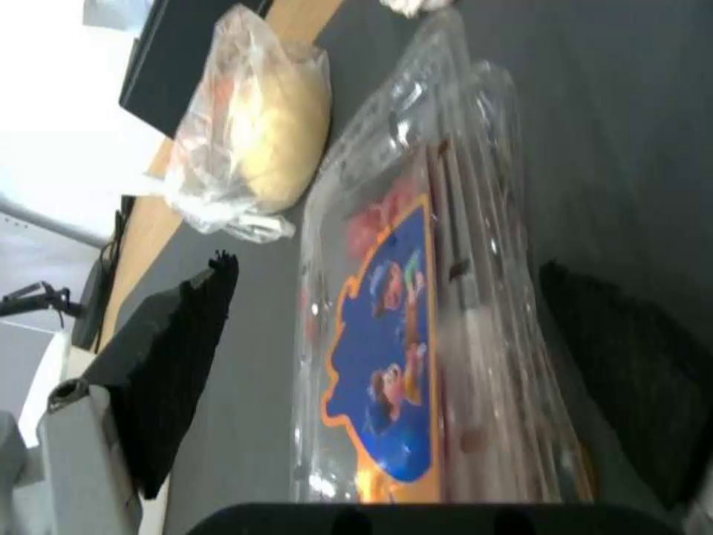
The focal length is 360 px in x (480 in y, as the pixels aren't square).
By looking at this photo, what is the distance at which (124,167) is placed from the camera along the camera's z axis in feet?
2.403

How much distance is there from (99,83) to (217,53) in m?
0.538

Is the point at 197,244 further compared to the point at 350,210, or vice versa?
the point at 197,244

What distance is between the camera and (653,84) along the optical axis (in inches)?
4.75

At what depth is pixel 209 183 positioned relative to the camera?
0.234 meters

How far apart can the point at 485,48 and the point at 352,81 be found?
0.311 ft

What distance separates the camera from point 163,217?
0.533 metres

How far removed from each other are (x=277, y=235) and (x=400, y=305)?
0.489ft

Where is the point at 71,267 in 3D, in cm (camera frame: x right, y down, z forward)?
(-68.6, 0.0, 86.0)

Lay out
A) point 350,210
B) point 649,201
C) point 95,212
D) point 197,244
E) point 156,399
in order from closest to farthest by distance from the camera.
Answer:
point 156,399 → point 649,201 → point 350,210 → point 197,244 → point 95,212

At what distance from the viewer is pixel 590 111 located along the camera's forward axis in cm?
13.2

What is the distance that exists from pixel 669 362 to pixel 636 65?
0.089 meters

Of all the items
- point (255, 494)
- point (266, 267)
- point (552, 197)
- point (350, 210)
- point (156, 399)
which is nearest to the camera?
point (156, 399)

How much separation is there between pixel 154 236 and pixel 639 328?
1.936 ft

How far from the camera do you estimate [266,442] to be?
211 mm

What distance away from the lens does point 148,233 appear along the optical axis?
578 millimetres

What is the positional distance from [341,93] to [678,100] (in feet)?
0.594

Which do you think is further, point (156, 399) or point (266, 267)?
point (266, 267)

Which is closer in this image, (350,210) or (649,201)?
(649,201)

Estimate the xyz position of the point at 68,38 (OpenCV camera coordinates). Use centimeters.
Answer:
(-44.4, -26.4, 55.1)

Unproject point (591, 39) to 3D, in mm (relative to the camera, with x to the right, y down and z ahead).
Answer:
(91, -66, 138)

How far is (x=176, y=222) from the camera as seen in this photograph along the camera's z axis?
0.476 metres

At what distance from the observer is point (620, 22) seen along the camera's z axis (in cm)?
13.2
